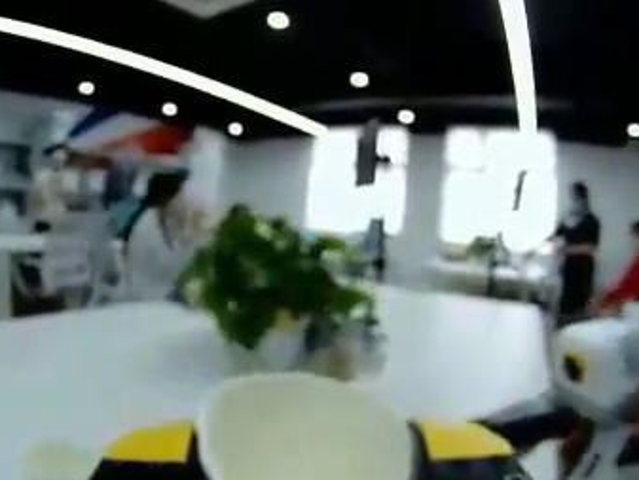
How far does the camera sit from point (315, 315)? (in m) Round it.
I'd say 0.79 m.
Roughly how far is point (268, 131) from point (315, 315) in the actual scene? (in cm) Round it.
Close to 627 cm.
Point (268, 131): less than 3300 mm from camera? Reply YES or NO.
NO
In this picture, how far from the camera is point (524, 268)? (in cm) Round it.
Its depth is about 314 cm.
